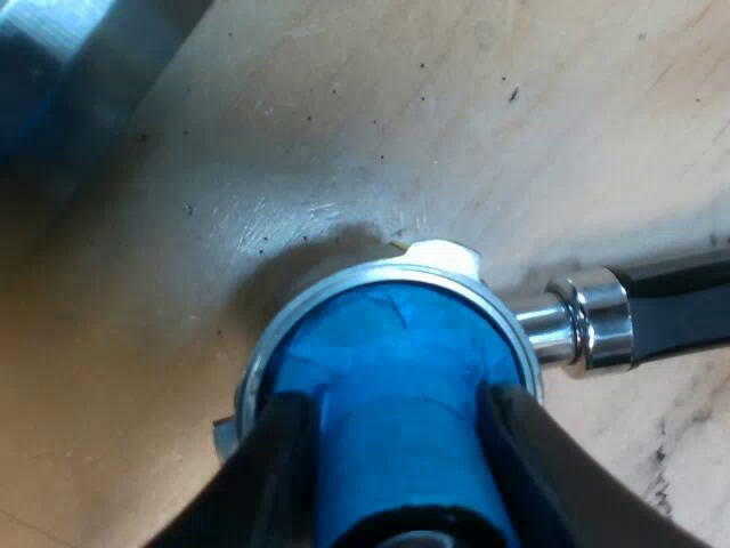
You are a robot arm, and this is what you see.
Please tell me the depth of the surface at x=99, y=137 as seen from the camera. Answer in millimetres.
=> Estimated at 150 millimetres.
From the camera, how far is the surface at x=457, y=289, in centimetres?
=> 13.1 centimetres, roughly.
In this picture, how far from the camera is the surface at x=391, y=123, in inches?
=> Approximately 6.5 inches.
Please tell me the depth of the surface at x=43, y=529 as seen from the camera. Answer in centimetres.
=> The depth is 15.7 centimetres.
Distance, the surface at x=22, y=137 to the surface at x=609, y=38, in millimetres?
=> Somewhere around 139 millimetres.
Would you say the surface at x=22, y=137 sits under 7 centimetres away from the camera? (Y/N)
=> N
